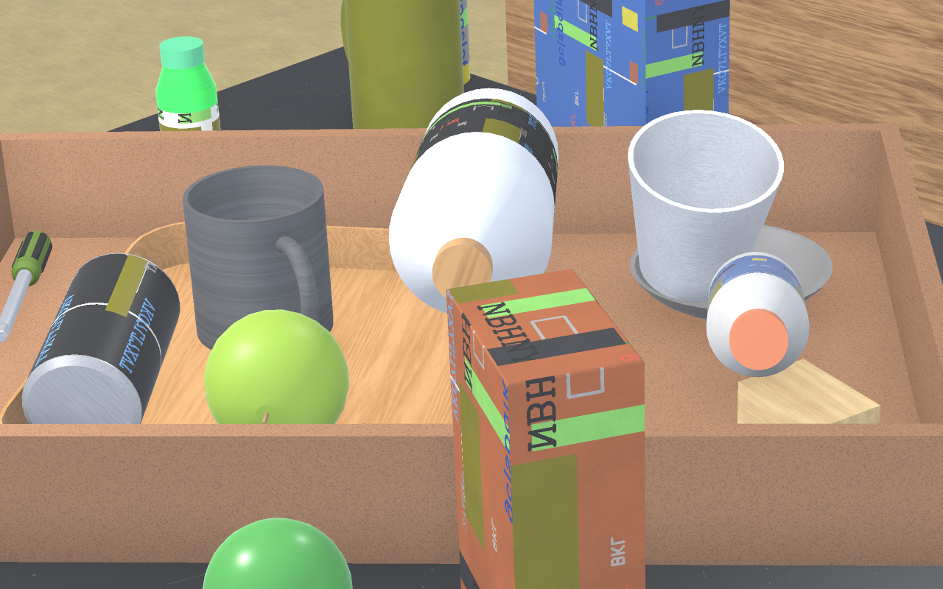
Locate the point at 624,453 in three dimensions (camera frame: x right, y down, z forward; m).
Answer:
(0.066, 0.069, 0.947)

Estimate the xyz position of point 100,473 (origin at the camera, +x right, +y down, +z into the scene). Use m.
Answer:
(-0.186, 0.090, 1.097)

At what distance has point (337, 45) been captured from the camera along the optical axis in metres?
3.60

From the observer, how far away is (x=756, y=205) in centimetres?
124.4

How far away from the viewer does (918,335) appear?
121.2cm

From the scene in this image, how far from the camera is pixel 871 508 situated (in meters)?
1.07

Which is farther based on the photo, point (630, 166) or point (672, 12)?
point (672, 12)

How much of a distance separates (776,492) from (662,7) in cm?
44.4

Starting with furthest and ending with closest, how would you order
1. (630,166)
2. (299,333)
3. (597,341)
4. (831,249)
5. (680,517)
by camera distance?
1. (831,249)
2. (630,166)
3. (299,333)
4. (680,517)
5. (597,341)

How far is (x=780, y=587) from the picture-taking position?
1077 mm

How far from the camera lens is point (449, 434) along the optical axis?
107.5 centimetres

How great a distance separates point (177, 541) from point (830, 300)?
455 mm

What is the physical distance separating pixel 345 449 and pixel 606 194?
40.9cm

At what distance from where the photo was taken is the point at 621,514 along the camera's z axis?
0.96 meters

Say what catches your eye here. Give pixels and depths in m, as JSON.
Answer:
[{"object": "cup", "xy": [700, 178], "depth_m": 1.324}, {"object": "mug", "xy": [256, 249], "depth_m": 1.269}]

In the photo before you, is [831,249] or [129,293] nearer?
[129,293]

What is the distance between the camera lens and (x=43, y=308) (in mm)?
1380

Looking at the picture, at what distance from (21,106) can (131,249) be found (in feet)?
6.90
